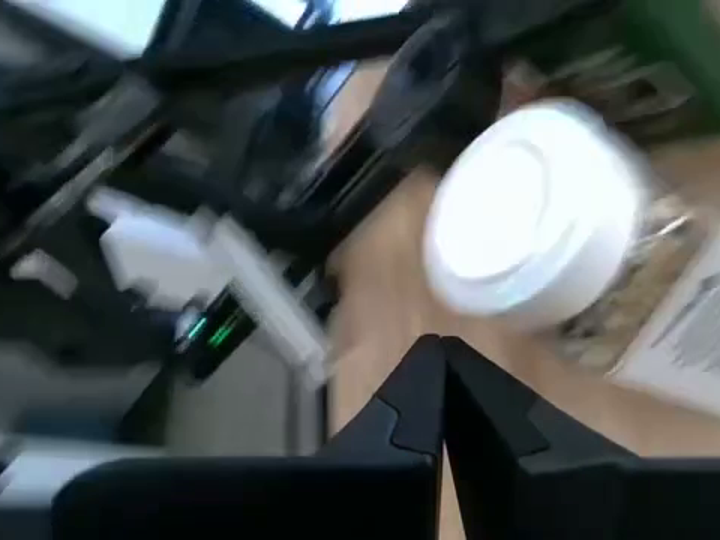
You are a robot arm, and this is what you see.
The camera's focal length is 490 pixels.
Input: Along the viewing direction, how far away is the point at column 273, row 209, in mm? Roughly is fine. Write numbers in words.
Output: three hundred seventy-six millimetres
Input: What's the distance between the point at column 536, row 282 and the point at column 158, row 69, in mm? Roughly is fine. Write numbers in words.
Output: two hundred fifty-three millimetres
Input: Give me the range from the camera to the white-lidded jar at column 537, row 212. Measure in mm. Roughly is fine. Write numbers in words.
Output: eighty-nine millimetres
